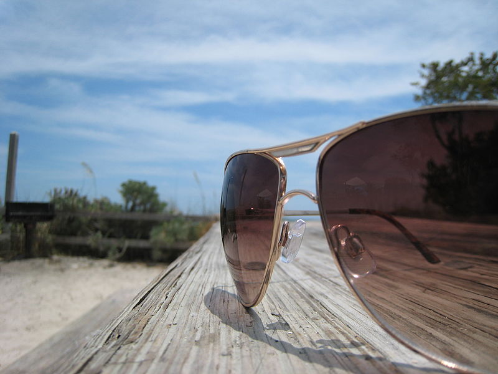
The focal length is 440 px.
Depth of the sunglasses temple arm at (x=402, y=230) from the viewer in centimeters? 19.2 cm.
